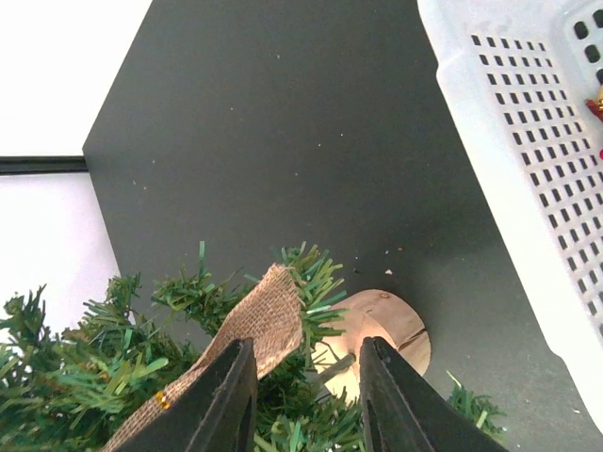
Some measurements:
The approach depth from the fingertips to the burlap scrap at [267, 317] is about 4 cm.
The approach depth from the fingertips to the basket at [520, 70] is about 14 cm.
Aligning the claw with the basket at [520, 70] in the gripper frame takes 11 cm to the right and 6 cm up.
